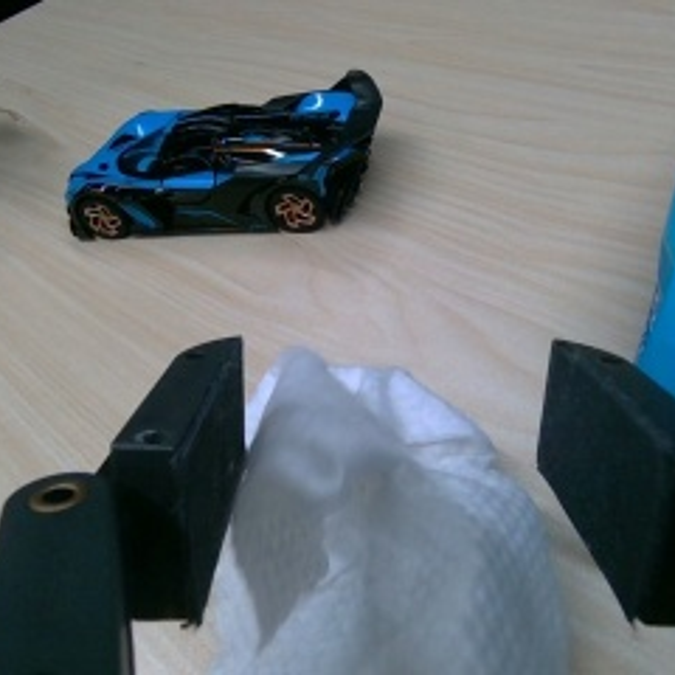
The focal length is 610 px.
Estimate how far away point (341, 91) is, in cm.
26.1
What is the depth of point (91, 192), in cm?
25.8
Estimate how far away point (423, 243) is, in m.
0.23
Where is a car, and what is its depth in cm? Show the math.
Location: (232, 167)
Edge pixels: (66, 203), (369, 143)
Apparent size = sqrt((369 - 66)^2 + (203 - 143)^2) = 309 px
Actual size ≈ 13.2 cm
Distance = focal length * actual size / apparent size = 610 * 13.2 / 309 = 26.1 cm
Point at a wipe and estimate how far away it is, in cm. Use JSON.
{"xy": [350, 597], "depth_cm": 9.3}
